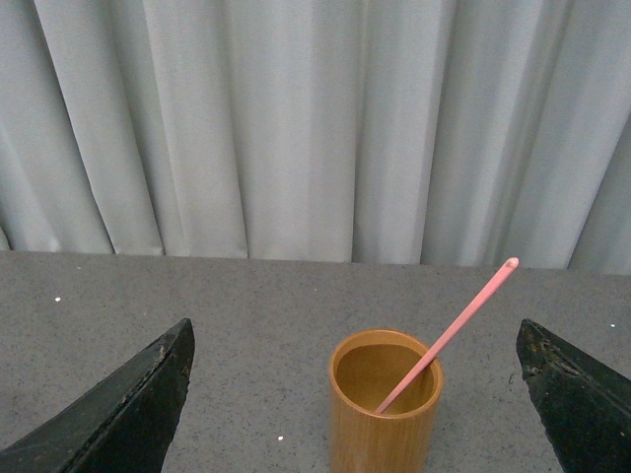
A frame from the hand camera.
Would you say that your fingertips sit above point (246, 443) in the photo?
yes
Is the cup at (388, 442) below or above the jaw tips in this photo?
below
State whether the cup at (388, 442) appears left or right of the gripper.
right
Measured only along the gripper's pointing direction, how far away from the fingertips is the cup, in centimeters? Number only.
8.8
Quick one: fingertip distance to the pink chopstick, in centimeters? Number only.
18.8
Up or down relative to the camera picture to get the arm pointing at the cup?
down
